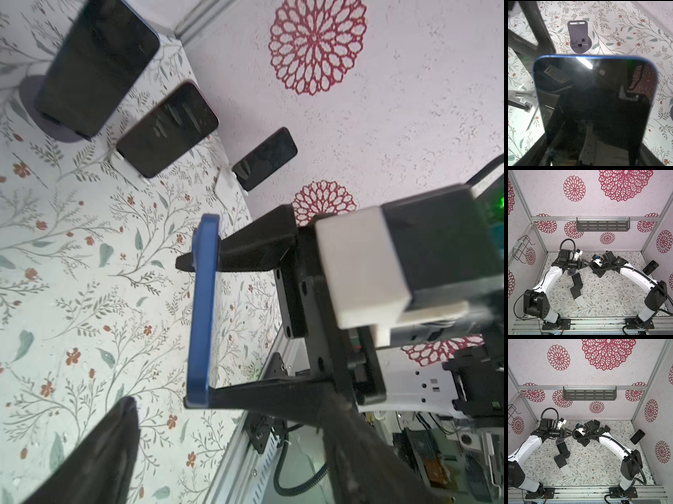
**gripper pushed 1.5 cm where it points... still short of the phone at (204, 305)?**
yes

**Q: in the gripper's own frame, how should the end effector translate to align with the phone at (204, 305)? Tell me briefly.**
Approximately 1.1 cm to the left and 1.9 cm up.

